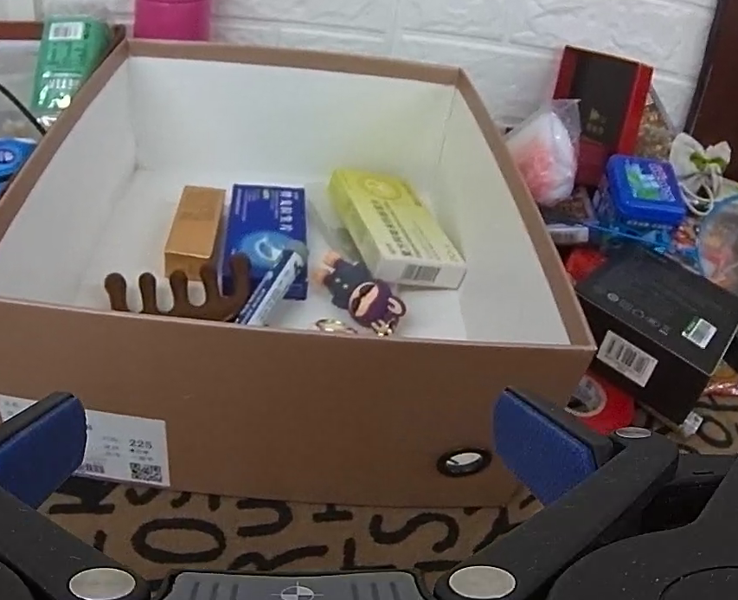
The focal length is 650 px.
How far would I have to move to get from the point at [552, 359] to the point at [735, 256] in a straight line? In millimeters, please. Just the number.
293

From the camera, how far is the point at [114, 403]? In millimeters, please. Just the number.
253

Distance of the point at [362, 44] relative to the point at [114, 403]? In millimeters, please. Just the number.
404

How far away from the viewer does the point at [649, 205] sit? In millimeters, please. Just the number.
412

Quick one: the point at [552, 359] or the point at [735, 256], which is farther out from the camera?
point at [735, 256]

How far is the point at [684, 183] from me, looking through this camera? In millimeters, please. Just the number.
478

